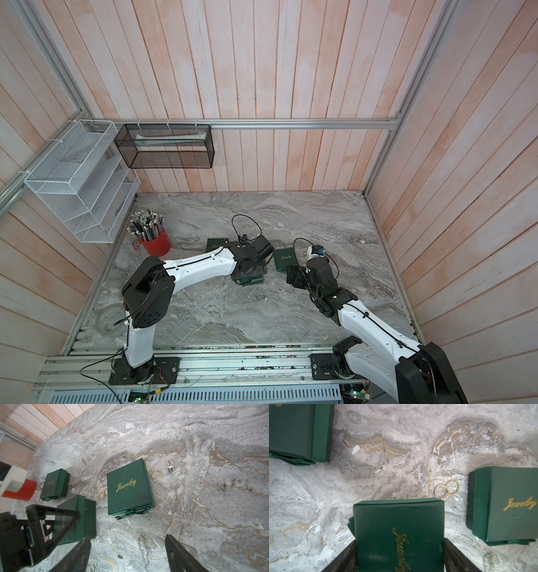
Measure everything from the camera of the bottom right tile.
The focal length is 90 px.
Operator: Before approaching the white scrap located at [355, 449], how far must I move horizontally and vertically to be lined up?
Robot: 58 mm to the left, then 77 mm up
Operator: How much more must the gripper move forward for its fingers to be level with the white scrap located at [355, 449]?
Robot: About 69 mm
